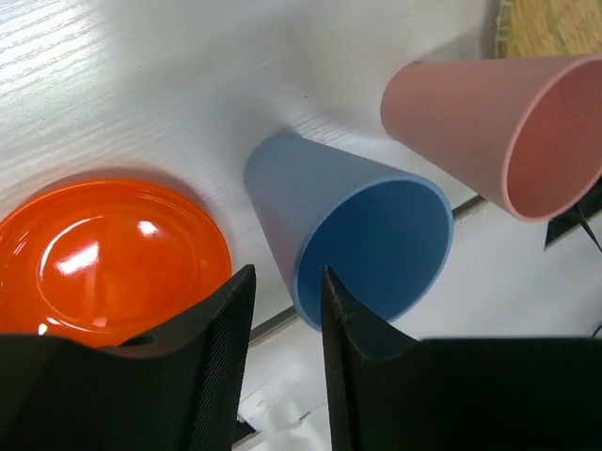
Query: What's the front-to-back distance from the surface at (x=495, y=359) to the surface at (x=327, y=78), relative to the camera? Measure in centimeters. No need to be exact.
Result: The surface at (x=327, y=78) sits 22 cm further back.
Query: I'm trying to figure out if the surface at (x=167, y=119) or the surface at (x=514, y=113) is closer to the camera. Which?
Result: I'd say the surface at (x=514, y=113).
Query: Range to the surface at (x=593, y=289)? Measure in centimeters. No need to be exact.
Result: Estimated at 57 cm.
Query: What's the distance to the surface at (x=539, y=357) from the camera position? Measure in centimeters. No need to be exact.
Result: Around 3 cm.
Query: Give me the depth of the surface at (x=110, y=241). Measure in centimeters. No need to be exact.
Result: Estimated at 24 cm.
